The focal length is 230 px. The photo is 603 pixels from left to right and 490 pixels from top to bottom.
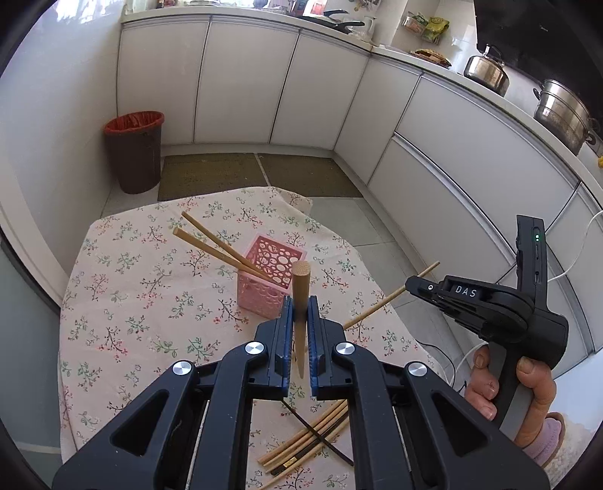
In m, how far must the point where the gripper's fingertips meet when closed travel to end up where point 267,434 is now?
0.243

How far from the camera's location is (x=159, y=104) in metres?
0.763

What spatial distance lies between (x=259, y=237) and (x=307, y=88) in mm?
1011

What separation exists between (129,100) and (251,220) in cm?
91.8

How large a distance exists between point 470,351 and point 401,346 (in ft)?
1.737

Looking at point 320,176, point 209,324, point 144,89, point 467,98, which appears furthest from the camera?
point 320,176

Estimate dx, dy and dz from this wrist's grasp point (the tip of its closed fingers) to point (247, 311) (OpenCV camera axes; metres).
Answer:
(-0.085, 0.069, 0.223)

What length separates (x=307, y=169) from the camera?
124.4 centimetres

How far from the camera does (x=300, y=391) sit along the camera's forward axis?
28.8 centimetres

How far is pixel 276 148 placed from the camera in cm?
123.3

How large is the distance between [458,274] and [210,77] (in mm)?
1287

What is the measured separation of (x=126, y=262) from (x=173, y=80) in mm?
874

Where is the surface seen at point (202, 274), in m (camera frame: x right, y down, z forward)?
(-0.170, 0.049, 0.374)

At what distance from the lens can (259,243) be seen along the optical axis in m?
0.336

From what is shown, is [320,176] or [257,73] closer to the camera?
[257,73]

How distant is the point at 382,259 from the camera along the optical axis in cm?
92.3

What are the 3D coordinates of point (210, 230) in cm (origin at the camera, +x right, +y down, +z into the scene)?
(-17.8, -3.2, 43.4)

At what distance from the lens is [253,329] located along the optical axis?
0.337m

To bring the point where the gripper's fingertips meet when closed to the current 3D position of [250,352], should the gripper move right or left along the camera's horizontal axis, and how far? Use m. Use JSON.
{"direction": "left", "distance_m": 0.017}

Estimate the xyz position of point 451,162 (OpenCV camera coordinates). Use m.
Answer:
(0.537, -0.301, 0.668)

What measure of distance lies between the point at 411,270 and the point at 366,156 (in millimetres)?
600

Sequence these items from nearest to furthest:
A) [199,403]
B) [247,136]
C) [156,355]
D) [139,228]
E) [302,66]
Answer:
[199,403], [156,355], [139,228], [302,66], [247,136]

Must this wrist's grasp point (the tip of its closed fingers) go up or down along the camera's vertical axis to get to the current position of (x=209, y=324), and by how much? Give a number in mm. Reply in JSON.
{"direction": "down", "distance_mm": 84}

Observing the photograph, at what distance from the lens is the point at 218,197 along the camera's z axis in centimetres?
48.7

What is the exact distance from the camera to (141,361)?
0.803 feet

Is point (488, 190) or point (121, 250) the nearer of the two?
point (121, 250)
